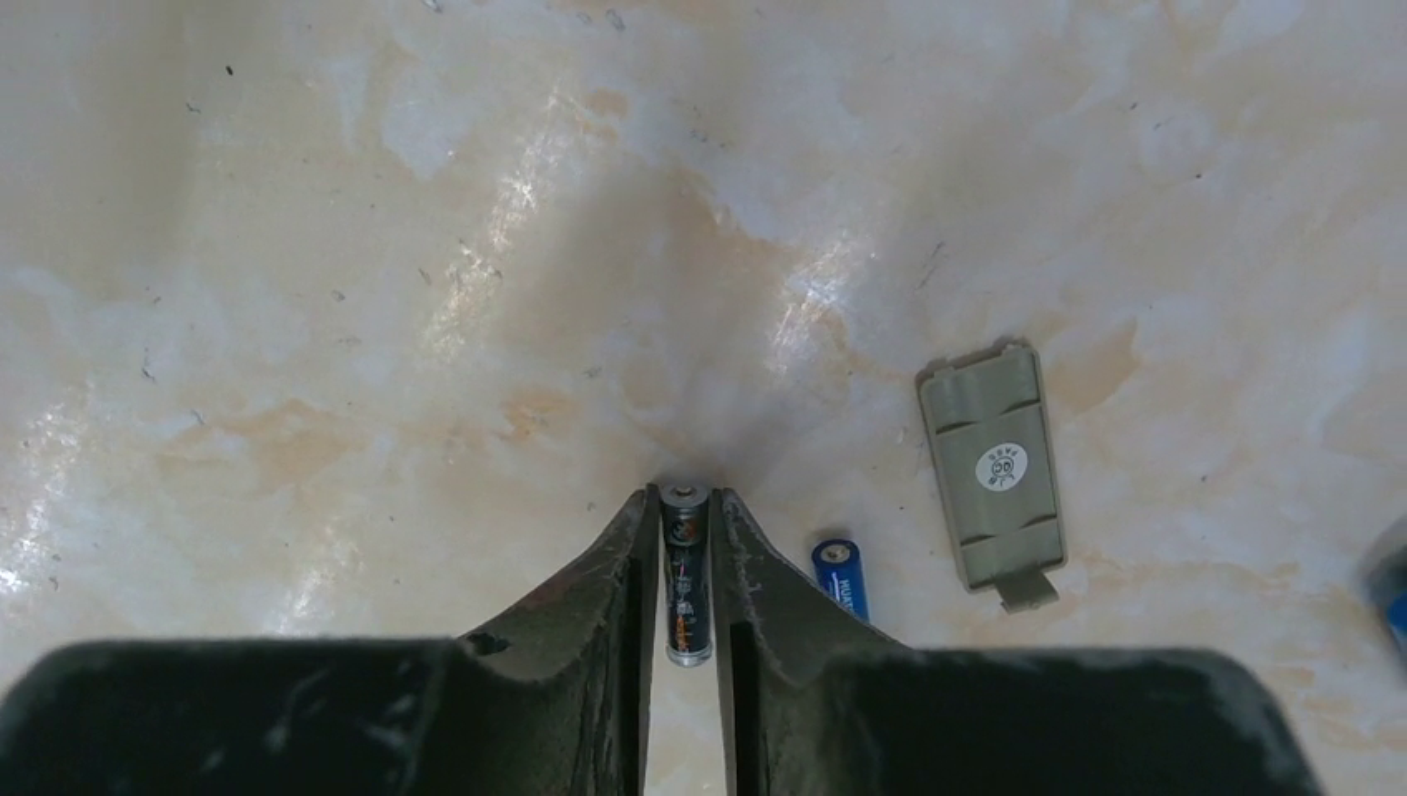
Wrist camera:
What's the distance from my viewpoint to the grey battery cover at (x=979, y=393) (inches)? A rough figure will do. Approximately 6 inches
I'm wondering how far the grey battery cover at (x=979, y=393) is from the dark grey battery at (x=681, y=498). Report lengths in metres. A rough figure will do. Approximately 0.06 metres
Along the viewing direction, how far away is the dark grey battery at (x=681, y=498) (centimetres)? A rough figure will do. Approximately 14 centimetres
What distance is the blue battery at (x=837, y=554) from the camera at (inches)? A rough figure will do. Approximately 6 inches
